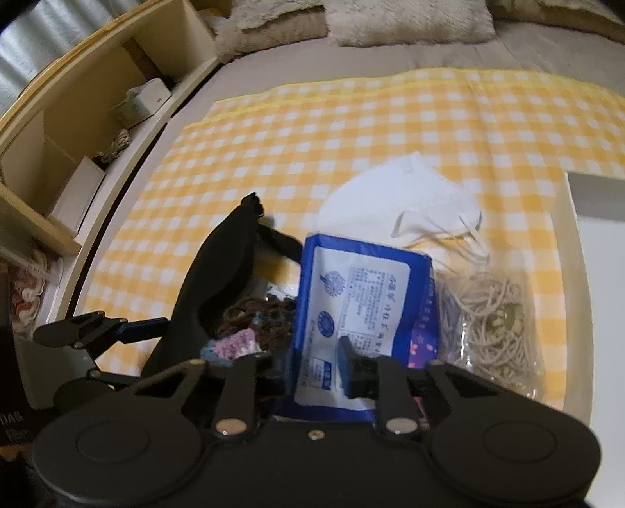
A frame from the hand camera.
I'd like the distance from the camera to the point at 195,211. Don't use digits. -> Thirty-five centimetres
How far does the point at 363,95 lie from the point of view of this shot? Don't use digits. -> Thirty-seven centimetres
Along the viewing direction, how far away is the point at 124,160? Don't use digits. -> Forty-nine centimetres
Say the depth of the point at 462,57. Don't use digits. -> Thirty-four centimetres
